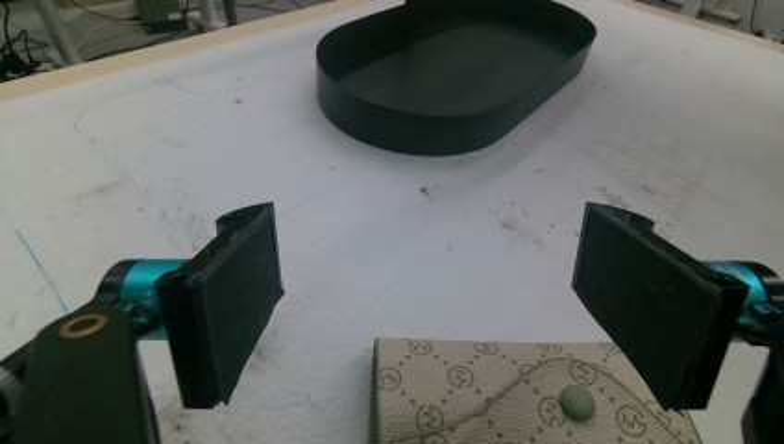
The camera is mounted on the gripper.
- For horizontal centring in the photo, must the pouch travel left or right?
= left
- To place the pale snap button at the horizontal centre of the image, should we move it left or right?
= left
